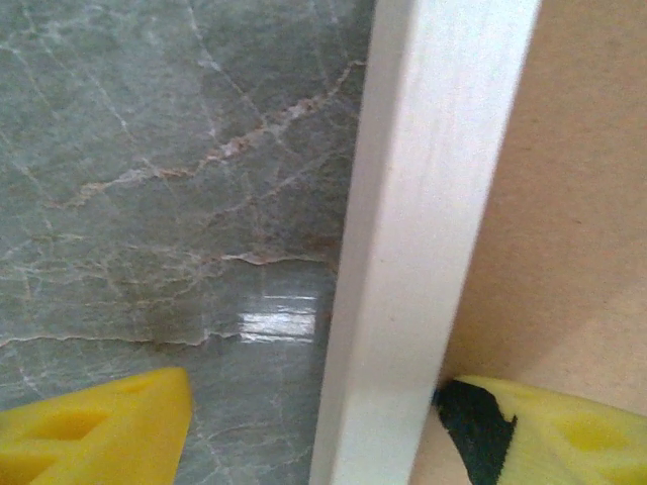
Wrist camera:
The backing board at x=566, y=222: still ahead of the fingertips after they advance 2 in in the direction they face?

Nope

I need to center on the backing board at x=566, y=222. Shift left or right?

Right

